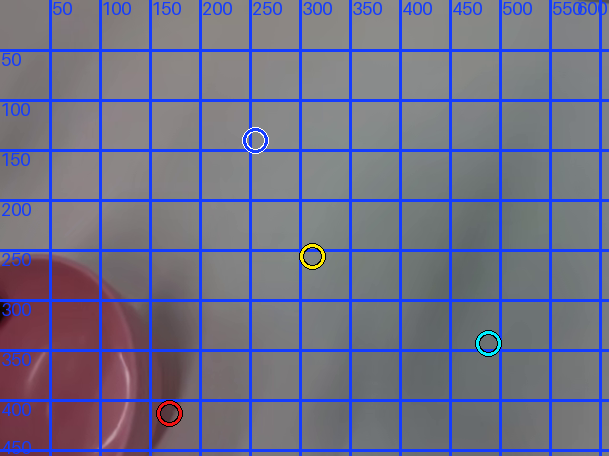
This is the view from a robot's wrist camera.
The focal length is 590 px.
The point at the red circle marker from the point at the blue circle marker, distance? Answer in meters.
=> around 0.162 metres
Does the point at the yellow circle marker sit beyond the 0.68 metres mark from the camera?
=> no
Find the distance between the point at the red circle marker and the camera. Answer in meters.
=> around 0.317 metres
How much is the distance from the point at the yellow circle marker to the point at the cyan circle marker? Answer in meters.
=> around 0.099 metres
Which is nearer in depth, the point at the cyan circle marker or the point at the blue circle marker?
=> the point at the cyan circle marker
